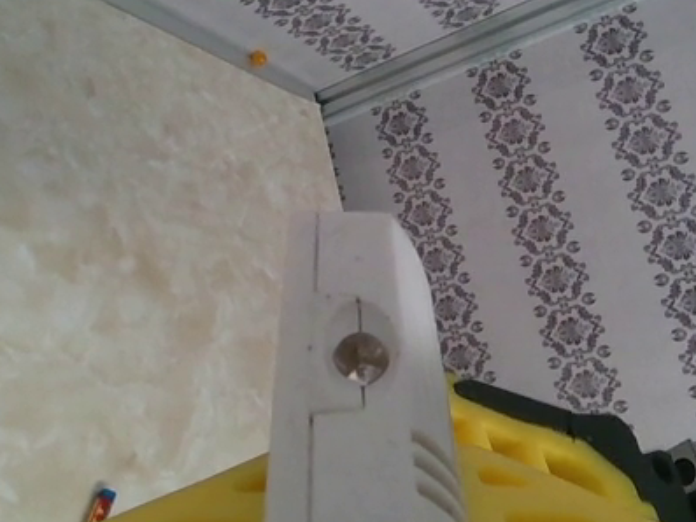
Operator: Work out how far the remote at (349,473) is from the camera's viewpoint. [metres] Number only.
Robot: 0.06
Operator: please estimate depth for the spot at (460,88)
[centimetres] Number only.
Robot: 83
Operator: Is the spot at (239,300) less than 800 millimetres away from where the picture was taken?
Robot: yep
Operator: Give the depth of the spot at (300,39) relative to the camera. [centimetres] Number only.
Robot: 75
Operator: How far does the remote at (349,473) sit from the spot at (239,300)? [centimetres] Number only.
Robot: 54
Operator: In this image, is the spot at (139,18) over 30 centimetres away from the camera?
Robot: yep
